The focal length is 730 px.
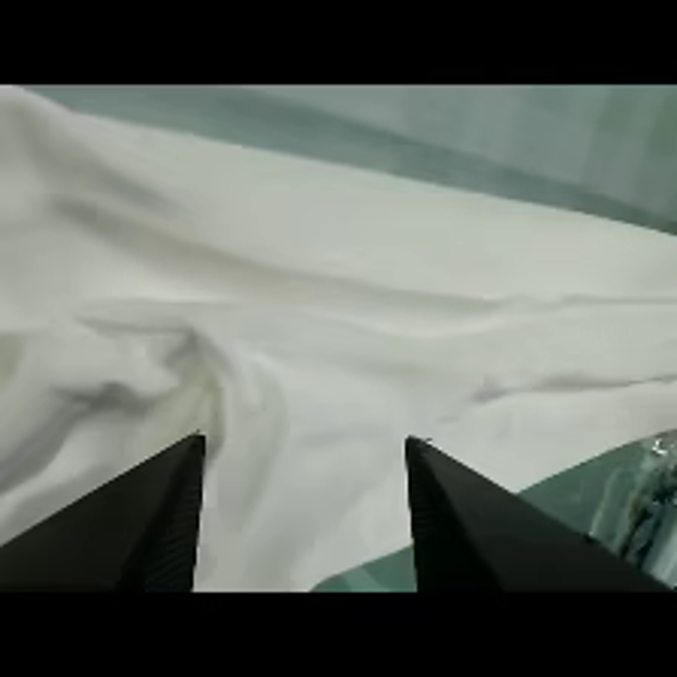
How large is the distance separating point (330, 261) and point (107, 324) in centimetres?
8.4

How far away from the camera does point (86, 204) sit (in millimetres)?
177

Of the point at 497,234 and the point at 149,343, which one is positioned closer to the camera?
the point at 149,343

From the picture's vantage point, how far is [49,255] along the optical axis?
0.175 meters

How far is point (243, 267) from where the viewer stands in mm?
220

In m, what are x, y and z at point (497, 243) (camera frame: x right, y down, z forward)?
(0.080, -0.047, 0.321)

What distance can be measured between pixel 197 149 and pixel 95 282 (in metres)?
0.044

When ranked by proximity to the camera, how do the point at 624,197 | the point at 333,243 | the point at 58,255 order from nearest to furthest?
the point at 58,255, the point at 333,243, the point at 624,197

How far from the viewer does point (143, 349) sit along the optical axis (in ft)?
0.667

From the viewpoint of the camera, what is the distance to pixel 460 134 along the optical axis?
27.3 centimetres

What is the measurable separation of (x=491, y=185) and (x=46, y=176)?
0.193 metres

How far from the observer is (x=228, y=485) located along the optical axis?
0.251 meters

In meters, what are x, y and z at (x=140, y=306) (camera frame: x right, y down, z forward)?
(-0.047, -0.012, 0.196)

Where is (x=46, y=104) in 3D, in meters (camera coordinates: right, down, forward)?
(-0.059, -0.054, 0.158)

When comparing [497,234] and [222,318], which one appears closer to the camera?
[222,318]

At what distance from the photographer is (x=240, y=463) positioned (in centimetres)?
25.1

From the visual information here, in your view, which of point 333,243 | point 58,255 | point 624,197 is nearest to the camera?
point 58,255

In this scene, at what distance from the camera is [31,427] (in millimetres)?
184

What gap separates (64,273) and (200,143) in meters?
0.049

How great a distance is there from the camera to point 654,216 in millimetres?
445

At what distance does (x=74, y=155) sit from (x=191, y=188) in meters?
0.035

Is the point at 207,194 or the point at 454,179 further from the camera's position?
the point at 454,179

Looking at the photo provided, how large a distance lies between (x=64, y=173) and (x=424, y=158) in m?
0.139
